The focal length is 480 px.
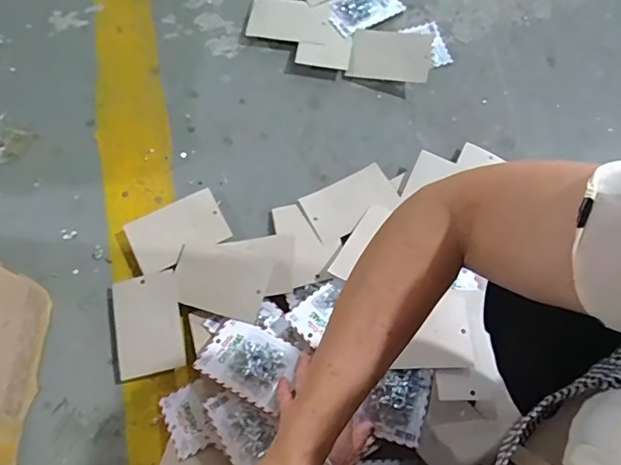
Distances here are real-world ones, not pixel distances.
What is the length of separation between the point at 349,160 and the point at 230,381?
36.8cm

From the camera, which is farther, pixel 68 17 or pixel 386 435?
pixel 68 17

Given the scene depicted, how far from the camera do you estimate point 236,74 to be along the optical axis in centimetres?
77.1

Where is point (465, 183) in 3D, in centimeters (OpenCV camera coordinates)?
(10.5, -3.4, 32.5)

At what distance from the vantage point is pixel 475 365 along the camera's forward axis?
0.548 meters

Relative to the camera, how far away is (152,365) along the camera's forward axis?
61.7cm

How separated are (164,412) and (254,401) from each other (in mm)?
134

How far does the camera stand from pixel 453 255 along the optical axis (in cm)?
32.6

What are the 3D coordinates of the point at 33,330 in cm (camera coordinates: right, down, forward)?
(-33.9, 12.0, 60.5)

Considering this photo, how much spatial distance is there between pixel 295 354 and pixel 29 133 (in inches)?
20.40

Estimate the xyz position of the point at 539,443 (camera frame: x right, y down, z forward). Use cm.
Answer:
(13.2, 12.2, 27.3)

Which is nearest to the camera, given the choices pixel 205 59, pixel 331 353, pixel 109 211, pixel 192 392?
pixel 331 353

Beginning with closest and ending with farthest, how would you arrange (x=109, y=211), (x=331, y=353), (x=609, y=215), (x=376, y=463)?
(x=609, y=215) → (x=331, y=353) → (x=376, y=463) → (x=109, y=211)

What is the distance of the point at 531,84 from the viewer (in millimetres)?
774

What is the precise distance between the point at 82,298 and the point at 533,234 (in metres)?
0.583

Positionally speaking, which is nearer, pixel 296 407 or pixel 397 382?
pixel 296 407

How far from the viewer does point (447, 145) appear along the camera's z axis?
2.412 ft

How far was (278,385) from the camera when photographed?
54.7cm

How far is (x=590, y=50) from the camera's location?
2.589 ft

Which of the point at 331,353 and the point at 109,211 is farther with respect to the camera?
the point at 109,211

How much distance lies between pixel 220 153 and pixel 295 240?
0.609 feet

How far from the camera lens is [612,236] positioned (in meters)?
0.237

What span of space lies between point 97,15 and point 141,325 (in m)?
0.527
